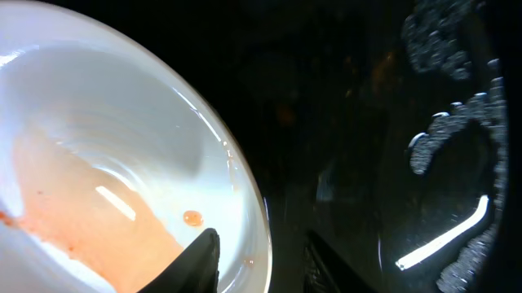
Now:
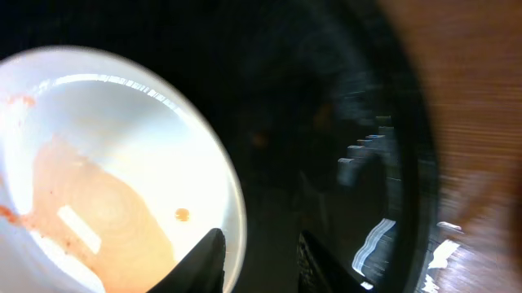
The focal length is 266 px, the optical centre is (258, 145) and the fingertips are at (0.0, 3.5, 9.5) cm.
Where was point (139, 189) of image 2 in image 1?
[138, 187]
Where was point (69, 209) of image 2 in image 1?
[64, 211]
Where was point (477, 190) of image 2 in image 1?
out of view
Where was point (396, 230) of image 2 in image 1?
[493, 237]
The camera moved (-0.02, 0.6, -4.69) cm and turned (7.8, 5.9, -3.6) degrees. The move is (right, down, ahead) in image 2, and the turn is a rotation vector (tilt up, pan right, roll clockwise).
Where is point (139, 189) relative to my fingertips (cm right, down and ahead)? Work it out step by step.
Match in image 1: (138, 187)
Lens distortion: small
With the camera's turn undone = (138, 187) rotated by (-7.8, -5.9, 3.6) degrees = (95, 219)
Parallax in x = 95 - 139 = -44 px
Pixels from centre = 95 - 258 = -163 px
Depth = (focal length * move right - pixels from centre * move ahead) / parallax = (266 * (-0.02) - (-163) * (-4.69)) / (-44) = (-5.32 - 764.47) / (-44) = -769.79 / (-44) = 17.5 cm
Right of the camera = (x - centre x) * depth / focal length = (139 - 258) * 17.5 / 266 = -7.8 cm
Down from the camera = (y - centre y) * depth / focal length = (189 - 145) * 17.5 / 266 = 2.9 cm
From the fingertips = (right, down, depth) - fingertips = (-7.8, 2.9, 17.5) - (0.0, 3.5, 9.5) = (-7.8, -0.6, 8.0) cm
Between the fingers? no
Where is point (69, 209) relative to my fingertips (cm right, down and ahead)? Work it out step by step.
Match in image 1: (64, 211)
Lens distortion: small
With the camera's turn undone = (64, 211) rotated by (-7.8, -5.9, 3.6) degrees = (3, 244)
Parallax in x = 3 - 69 = -66 px
Pixels from centre = 3 - 258 = -255 px
Depth = (focal length * move right - pixels from centre * move ahead) / parallax = (266 * (-0.02) - (-255) * (-4.69)) / (-66) = (-5.32 - 1195.95) / (-66) = -1201.27 / (-66) = 18.2 cm
Right of the camera ≈ -13.1 cm
Down from the camera ≈ 4.5 cm
From the fingertips = (right, down, depth) - fingertips = (-13.1, 4.5, 18.2) - (0.0, 3.5, 9.5) = (-13.1, 1.0, 8.7) cm
Between the fingers? no
